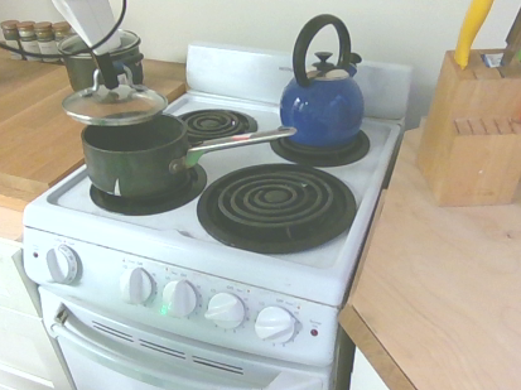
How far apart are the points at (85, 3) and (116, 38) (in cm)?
5.3
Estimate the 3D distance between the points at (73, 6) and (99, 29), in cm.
3.6
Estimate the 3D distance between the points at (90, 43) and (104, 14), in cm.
3.9
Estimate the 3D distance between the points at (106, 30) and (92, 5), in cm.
3.2
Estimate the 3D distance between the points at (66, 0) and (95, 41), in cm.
5.3
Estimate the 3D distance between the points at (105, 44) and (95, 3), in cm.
4.9
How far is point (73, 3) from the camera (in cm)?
56.3
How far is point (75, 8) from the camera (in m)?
0.565
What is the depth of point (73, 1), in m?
0.563
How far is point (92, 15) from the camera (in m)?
0.576
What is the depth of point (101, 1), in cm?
57.5
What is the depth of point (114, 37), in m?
0.601
